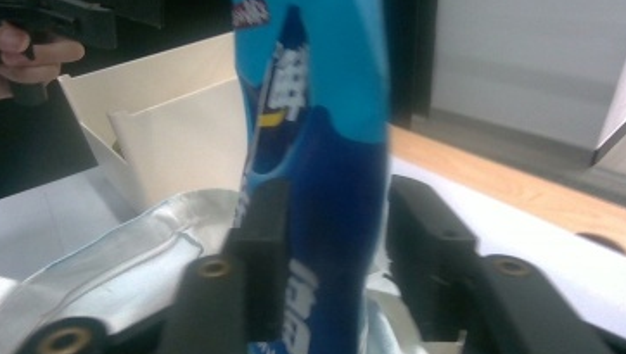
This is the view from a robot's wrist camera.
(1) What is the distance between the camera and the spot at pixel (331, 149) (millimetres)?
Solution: The spot at pixel (331, 149) sits about 93 millimetres away.
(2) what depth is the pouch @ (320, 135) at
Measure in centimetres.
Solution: It's roughly 9.4 centimetres from the lens.
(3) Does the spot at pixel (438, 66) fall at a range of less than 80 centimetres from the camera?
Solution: Nope
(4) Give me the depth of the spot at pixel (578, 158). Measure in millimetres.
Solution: Roughly 1517 millimetres from the viewpoint.
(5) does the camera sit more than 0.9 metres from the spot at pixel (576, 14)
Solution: Yep
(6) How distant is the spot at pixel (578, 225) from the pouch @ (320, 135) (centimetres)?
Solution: Approximately 39.8 centimetres.
